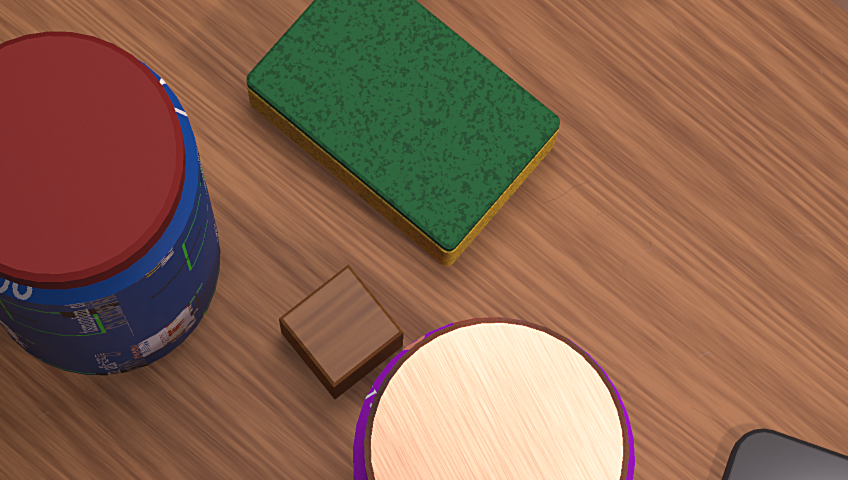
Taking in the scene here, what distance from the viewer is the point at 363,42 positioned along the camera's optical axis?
36.99 inches

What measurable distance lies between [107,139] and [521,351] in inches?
5.41

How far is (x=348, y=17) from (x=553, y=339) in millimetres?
161

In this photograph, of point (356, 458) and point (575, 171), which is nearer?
point (356, 458)

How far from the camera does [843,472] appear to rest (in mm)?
937

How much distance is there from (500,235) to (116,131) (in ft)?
0.634

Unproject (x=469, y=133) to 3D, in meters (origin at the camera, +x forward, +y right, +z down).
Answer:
(0.934, 0.015, -0.035)

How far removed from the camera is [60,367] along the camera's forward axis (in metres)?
0.936

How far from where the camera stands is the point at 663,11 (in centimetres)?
97.7

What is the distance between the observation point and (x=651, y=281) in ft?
3.140

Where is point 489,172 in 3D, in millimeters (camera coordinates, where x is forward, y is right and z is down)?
(931, 22, -22)

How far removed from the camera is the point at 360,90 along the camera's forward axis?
0.936 meters

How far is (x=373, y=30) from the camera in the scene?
3.086 ft

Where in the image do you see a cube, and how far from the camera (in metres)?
(341, 332), 0.922 metres

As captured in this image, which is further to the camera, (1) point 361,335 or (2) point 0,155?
(1) point 361,335

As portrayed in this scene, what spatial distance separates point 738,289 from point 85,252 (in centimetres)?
25.7

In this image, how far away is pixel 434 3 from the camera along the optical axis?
976mm

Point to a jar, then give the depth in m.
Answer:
(98, 207), 0.801 m
